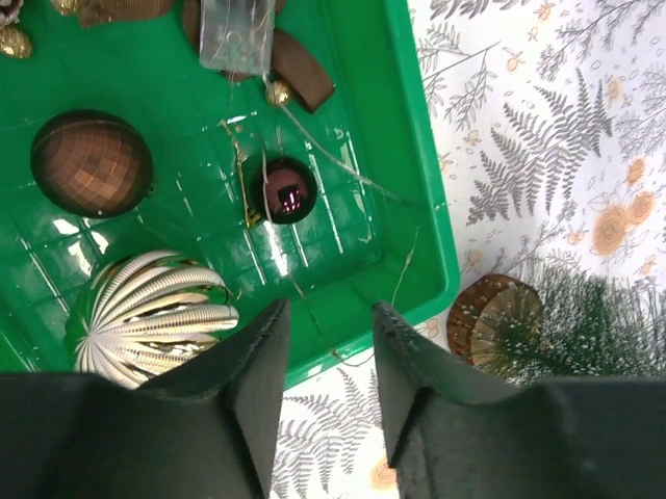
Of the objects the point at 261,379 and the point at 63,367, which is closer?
the point at 261,379

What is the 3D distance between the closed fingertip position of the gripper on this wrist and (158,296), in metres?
0.073

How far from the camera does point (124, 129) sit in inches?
6.92

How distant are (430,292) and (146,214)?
163mm

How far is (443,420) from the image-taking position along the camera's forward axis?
0.206ft

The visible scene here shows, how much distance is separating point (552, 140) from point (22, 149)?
0.341 metres

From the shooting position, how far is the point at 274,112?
227 millimetres

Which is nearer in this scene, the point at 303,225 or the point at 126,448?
the point at 126,448

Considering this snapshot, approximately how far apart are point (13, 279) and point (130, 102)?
10.7cm

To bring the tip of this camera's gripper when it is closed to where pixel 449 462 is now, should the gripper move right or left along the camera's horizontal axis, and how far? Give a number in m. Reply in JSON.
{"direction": "right", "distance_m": 0.020}

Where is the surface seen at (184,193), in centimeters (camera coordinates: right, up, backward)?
(-8.2, 3.3, -22.1)

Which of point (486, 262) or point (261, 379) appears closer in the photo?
point (261, 379)

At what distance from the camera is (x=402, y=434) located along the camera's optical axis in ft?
0.328

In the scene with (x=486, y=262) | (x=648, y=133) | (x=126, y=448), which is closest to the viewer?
(x=126, y=448)

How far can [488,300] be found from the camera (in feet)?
0.964

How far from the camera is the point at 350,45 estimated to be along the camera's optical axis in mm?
215

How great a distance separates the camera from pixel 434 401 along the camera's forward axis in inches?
2.70

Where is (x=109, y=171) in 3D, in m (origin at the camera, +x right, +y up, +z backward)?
(-0.094, 0.035, -0.169)

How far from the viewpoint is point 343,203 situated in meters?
0.257

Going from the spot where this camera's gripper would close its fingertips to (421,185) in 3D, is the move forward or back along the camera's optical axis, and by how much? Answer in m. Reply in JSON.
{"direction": "forward", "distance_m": 0.062}

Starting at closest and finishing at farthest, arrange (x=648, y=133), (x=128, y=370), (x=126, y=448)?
1. (x=126, y=448)
2. (x=128, y=370)
3. (x=648, y=133)

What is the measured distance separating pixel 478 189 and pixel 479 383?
0.820 ft

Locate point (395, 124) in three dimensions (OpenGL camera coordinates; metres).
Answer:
(0.032, 0.067, -0.209)

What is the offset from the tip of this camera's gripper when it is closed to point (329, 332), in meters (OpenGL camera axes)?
(-0.001, -0.024, -0.075)

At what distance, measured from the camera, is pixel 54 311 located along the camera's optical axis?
8.37 inches

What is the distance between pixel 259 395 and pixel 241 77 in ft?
0.561

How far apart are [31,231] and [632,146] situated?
17.40 inches
